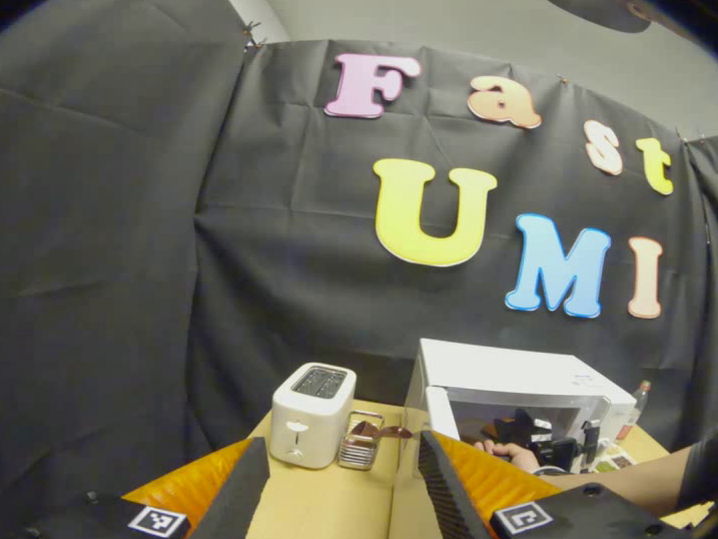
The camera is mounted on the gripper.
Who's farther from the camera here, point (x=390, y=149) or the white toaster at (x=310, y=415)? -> Point (x=390, y=149)
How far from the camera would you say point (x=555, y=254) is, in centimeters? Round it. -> 87 centimetres
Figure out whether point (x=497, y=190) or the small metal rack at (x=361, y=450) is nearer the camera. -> The small metal rack at (x=361, y=450)
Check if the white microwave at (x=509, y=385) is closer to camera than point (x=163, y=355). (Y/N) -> Y
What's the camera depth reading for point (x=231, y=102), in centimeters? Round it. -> 84 centimetres
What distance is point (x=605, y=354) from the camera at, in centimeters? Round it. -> 82 centimetres
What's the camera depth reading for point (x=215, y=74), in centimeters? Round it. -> 74 centimetres
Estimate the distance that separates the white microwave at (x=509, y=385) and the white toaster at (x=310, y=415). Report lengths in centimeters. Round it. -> 36 centimetres
